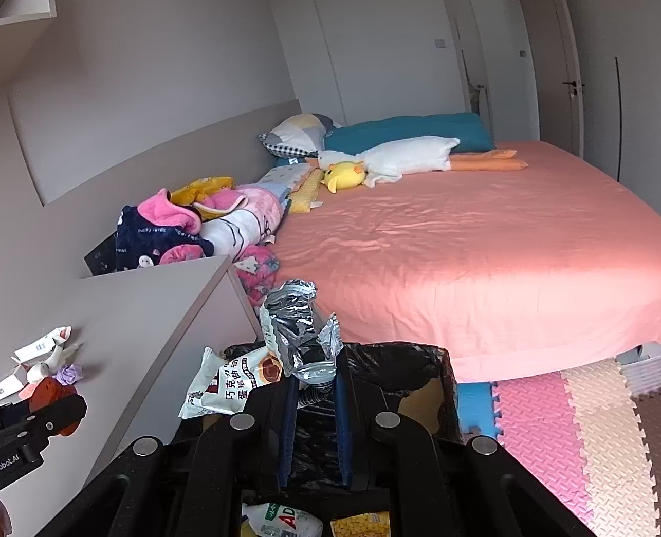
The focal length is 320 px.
the spot at pixel (496, 87) depth from viewpoint (cm) = 314
pixel of the crumpled snack wrapper = (255, 373)
range the spot at pixel (522, 291) to the spot at pixel (118, 99) (cm) = 136
